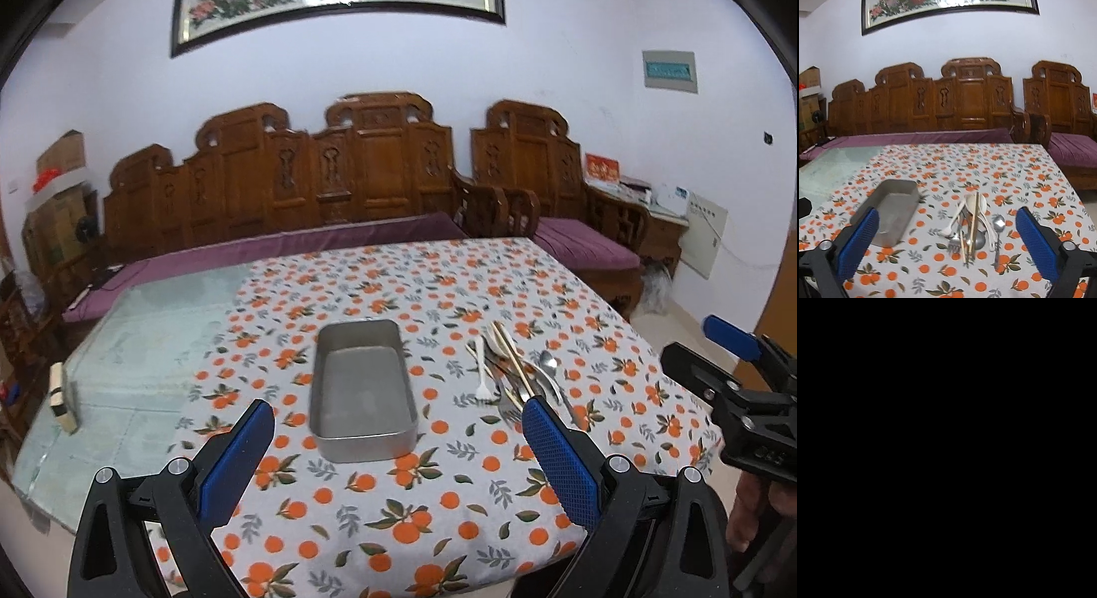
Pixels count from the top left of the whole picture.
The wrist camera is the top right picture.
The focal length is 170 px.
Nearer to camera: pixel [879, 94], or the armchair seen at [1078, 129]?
the armchair seen at [1078, 129]

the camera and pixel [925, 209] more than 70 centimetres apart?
no

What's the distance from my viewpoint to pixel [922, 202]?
48.1 centimetres

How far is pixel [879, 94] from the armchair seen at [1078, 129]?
195.3 centimetres

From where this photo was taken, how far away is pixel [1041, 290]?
19.7 centimetres

